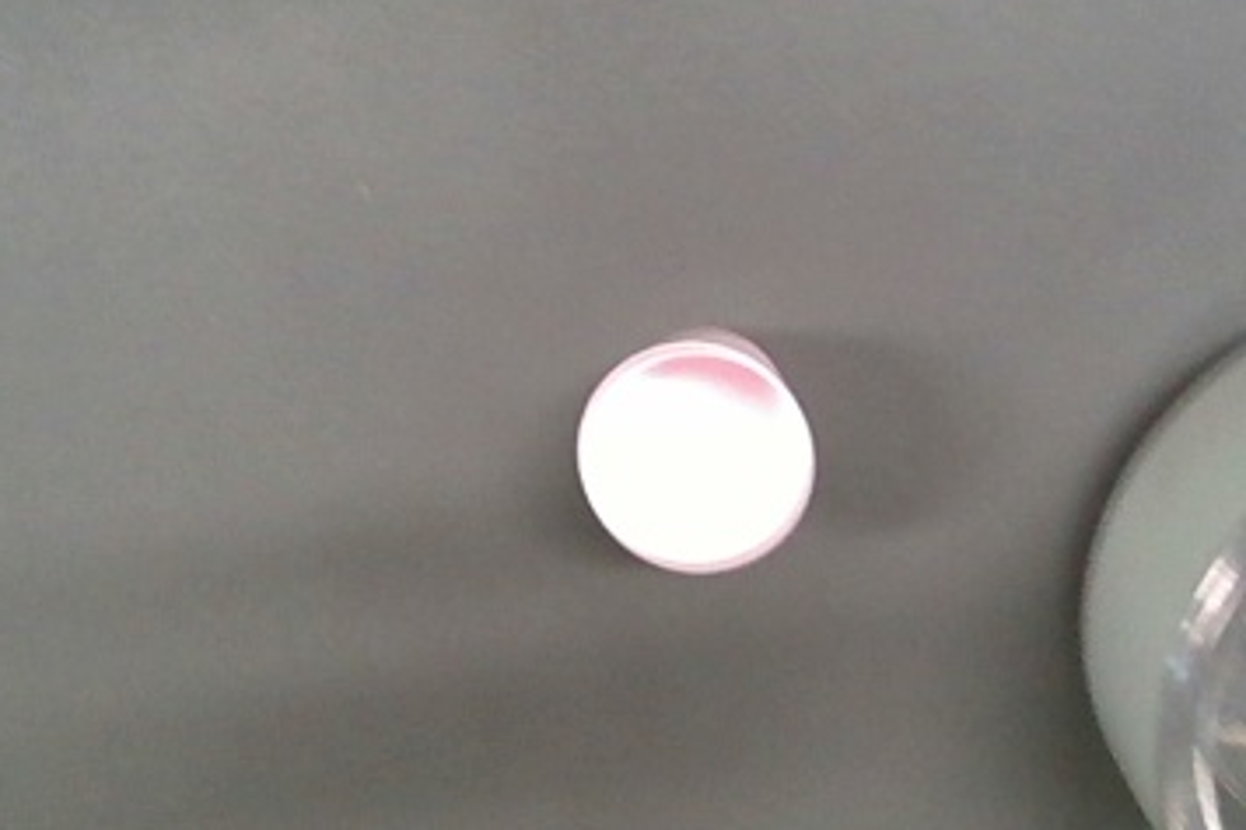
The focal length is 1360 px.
Edge to edge, the cup spans 8 centimetres.
Measured from the camera, the cup is 45 centimetres away.
